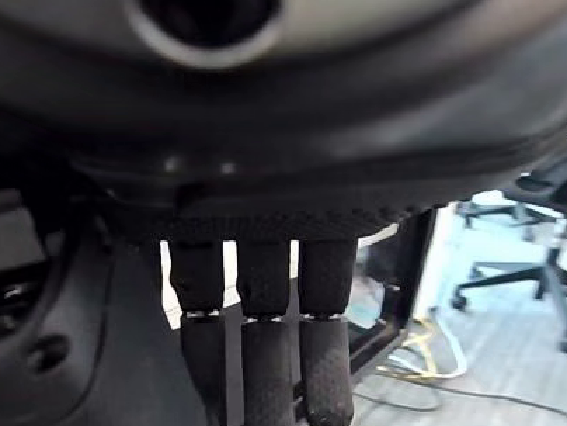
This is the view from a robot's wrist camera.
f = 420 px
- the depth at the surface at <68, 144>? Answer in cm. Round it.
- It's about 5 centimeters away.
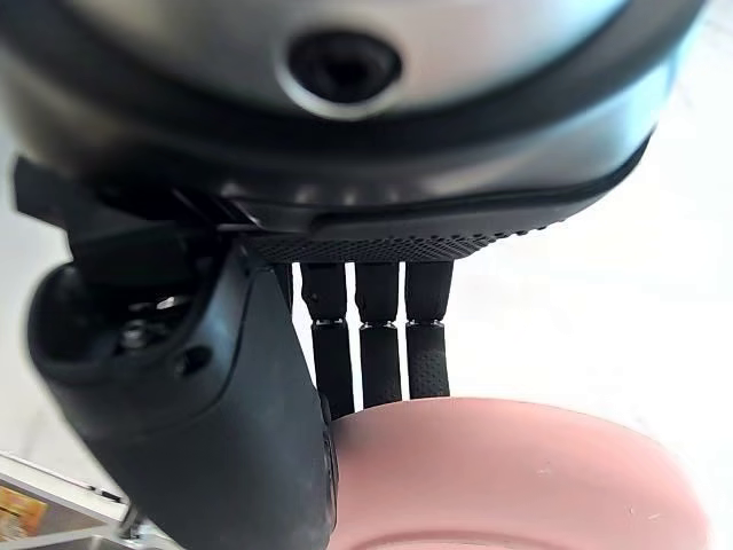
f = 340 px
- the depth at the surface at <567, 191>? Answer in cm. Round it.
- It's about 6 centimeters away.
